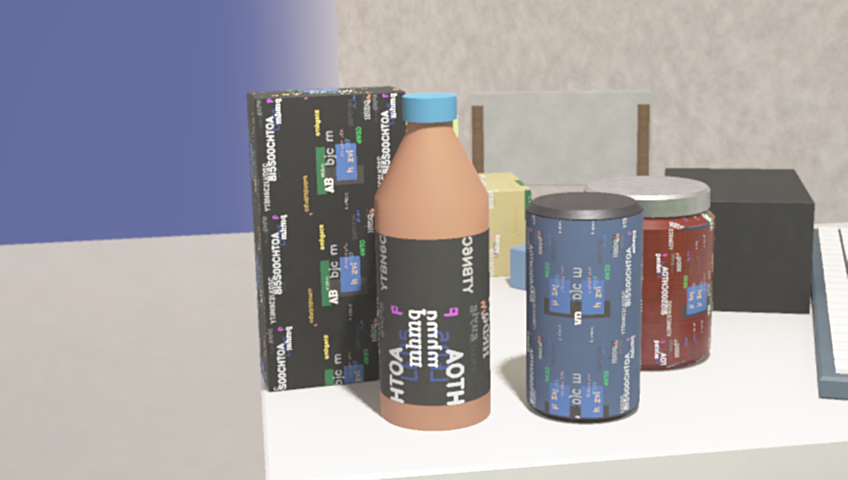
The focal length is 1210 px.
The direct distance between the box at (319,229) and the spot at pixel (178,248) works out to 179.1 in.
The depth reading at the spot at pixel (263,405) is 28.5 in.
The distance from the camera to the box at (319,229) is 28.7 in.
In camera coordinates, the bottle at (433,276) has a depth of 25.8 in.
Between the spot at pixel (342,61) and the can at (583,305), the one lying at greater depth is the spot at pixel (342,61).
